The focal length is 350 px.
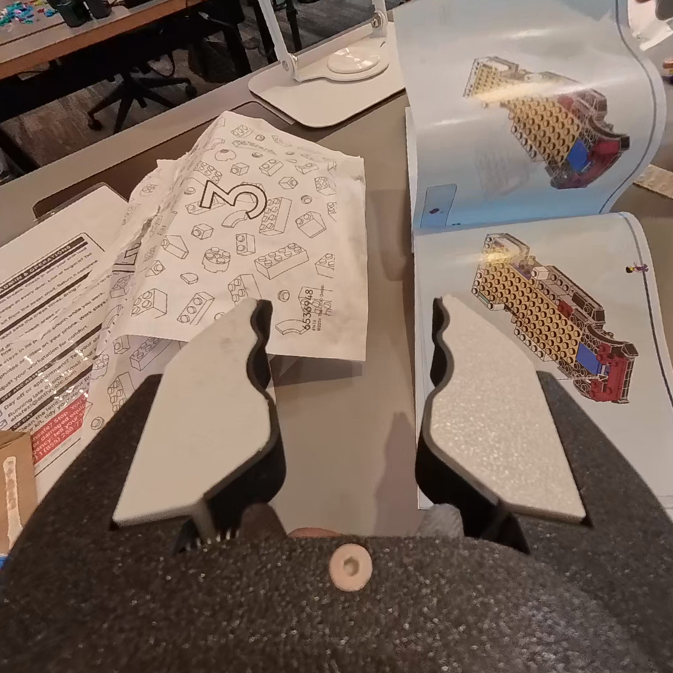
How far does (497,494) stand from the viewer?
0.205 feet

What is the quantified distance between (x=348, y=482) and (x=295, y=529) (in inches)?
1.33

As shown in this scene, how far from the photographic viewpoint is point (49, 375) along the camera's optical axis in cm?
24.9

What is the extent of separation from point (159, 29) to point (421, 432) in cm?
171.2

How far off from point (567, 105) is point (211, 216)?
0.208 m

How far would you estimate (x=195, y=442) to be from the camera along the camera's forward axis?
0.074 m

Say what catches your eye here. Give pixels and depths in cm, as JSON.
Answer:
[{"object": "printed paper bag", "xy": [250, 232], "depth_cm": 22.0}]

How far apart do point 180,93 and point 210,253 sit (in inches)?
108.21

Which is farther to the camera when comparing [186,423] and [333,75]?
[333,75]

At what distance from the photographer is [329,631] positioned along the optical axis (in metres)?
0.045

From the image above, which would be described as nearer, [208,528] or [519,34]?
[208,528]

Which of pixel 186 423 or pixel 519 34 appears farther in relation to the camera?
pixel 519 34

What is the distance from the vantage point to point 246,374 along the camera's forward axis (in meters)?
0.091

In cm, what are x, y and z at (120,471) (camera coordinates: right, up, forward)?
(-4.0, -2.5, 6.9)

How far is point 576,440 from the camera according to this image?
0.071m

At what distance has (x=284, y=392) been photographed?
0.218 meters

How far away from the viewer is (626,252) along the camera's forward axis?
0.626 feet

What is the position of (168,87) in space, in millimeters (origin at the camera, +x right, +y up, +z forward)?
(-1111, 1650, 2360)
